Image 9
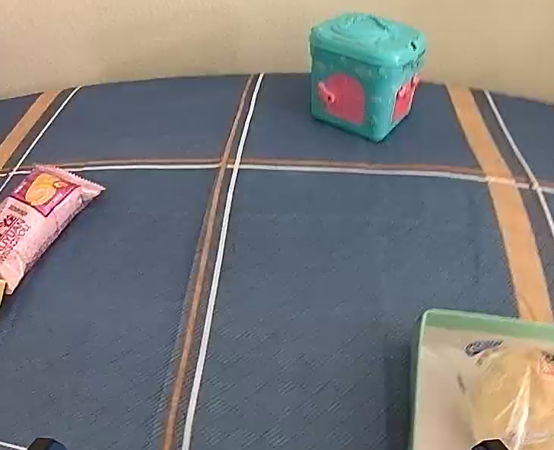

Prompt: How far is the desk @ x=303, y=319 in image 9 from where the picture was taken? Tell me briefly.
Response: The camera is 10.2 inches from the desk @ x=303, y=319 in image 9.

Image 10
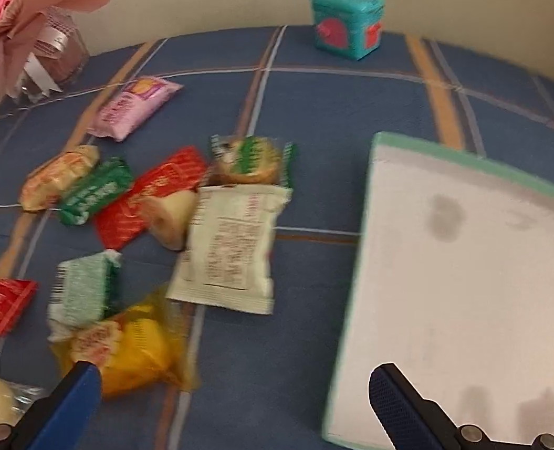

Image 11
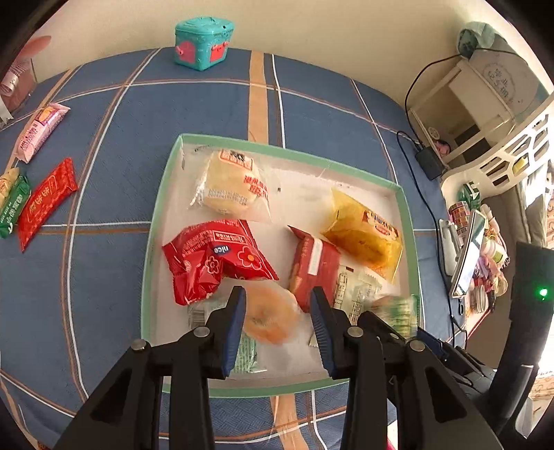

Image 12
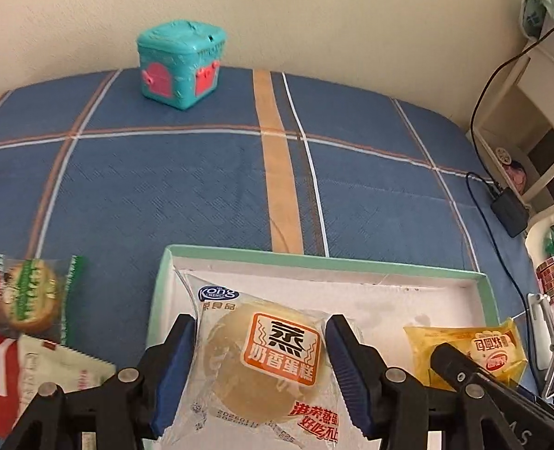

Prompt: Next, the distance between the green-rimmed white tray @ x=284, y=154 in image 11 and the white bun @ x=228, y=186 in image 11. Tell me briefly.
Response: About 3.6 inches, straight-line.

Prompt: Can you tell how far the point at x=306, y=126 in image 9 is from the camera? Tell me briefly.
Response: That's 15.5 inches.

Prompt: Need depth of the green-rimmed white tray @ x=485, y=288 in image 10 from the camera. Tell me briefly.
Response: About 8.0 inches from the camera.

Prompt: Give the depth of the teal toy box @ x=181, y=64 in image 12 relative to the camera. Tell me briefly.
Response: That's 9.3 inches.

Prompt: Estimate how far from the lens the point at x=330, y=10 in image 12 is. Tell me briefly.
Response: Approximately 13.0 inches.

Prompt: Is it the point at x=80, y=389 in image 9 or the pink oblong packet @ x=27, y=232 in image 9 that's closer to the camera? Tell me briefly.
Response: The point at x=80, y=389 in image 9, by the look of it.

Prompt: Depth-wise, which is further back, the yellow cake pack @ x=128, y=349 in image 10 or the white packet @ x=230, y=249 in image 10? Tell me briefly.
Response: It would be the white packet.

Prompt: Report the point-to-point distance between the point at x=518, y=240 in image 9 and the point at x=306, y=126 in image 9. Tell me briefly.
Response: 7.6 inches or so.

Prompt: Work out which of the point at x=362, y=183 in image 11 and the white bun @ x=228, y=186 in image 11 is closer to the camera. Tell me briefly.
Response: The closer one is the white bun @ x=228, y=186 in image 11.

